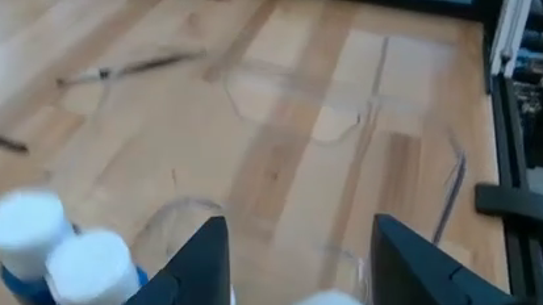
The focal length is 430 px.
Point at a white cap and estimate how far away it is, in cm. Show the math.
Pixel: (92, 275)
Edges: (50, 289), (130, 260)
Apparent size = sqrt((130 - 50)**2 + (289 - 260)**2) = 85 px
Actual size ~ 2.5 cm
Depth = focal length * actual size / apparent size = 430 * 2.5 / 85 = 12.6 cm
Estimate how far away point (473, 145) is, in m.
0.345
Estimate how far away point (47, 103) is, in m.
0.366
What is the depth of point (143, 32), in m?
0.459
